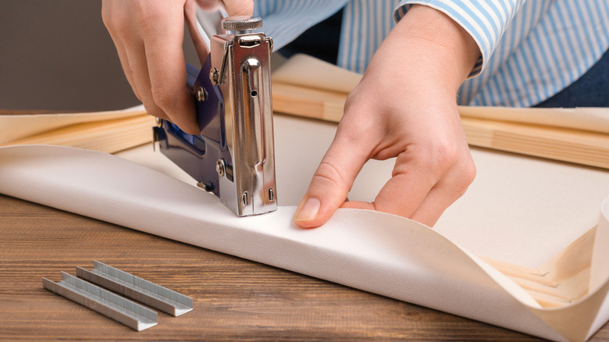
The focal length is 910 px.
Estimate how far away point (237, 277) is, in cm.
52.0
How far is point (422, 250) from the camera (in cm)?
49.5
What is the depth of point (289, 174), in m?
0.669
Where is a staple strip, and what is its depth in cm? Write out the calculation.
Location: (103, 301)
Edge pixels: (42, 278), (156, 323)
Size in pixels = sqrt((156 - 42)^2 + (323 - 278)^2) = 123 px
True size: about 6.6 cm
Distance = focal length * true size / size in pixels = 910 * 6.6 / 123 = 48.8 cm
